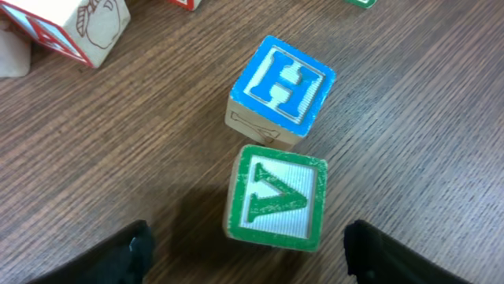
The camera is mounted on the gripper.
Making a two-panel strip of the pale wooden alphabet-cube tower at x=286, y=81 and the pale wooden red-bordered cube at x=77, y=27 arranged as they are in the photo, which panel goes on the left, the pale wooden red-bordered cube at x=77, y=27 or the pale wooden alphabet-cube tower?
the pale wooden red-bordered cube
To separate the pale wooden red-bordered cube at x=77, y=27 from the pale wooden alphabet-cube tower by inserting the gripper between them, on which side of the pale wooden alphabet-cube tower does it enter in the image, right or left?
left
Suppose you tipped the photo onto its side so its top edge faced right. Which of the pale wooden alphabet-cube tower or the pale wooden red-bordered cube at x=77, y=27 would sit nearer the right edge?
the pale wooden red-bordered cube
